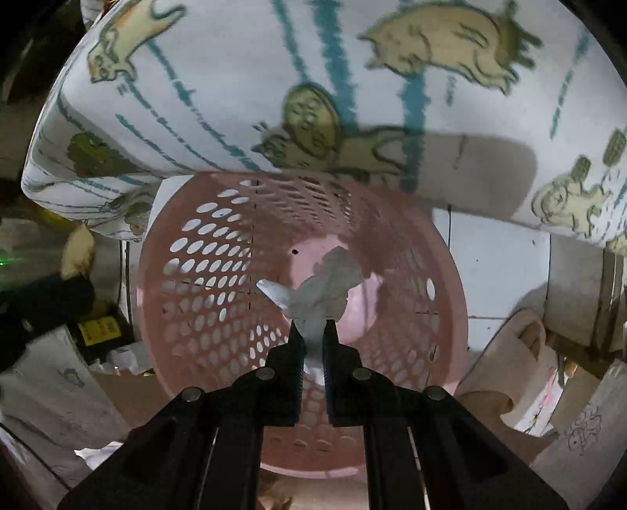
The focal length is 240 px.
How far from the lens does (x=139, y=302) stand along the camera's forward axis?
0.540ft

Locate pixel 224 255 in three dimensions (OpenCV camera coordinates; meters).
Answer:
(-0.095, -0.008, 0.245)

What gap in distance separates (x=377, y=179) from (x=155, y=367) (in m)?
0.222

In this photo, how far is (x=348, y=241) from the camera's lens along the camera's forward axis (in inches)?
11.11

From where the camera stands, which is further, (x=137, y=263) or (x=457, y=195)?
(x=137, y=263)

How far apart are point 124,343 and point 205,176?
1.650 ft

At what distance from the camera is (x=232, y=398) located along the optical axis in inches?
2.46

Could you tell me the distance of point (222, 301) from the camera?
10.52 inches

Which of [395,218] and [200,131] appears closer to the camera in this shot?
[200,131]

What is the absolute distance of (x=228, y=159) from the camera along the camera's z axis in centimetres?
8.1

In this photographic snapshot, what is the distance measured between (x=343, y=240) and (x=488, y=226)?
21.8 cm

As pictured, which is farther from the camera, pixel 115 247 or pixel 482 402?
pixel 115 247

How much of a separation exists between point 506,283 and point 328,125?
0.360 metres

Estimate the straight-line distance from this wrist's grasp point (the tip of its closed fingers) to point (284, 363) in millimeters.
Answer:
46

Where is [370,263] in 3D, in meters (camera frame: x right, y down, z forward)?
(0.069, -0.001, 0.285)

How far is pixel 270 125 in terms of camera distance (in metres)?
0.062

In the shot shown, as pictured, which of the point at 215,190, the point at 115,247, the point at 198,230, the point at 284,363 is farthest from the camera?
the point at 115,247

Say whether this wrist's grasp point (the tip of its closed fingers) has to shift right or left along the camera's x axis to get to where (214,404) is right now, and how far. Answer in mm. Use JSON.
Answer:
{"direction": "left", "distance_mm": 32}

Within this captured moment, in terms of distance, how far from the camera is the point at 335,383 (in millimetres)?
75

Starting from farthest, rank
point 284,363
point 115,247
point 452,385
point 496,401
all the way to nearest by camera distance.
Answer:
point 115,247 > point 496,401 > point 452,385 > point 284,363

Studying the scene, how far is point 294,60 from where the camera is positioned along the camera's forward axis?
0.137 ft

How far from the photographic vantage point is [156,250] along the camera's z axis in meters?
0.163

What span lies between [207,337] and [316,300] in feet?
0.571

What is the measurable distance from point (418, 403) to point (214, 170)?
0.392ft

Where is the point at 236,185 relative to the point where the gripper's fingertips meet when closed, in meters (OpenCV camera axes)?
(-0.059, -0.095, 0.038)

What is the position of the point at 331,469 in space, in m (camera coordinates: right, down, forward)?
(0.013, 0.154, 0.132)

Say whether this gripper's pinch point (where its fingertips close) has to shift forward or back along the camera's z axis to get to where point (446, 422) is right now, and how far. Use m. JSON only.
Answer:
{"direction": "back", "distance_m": 0.080}
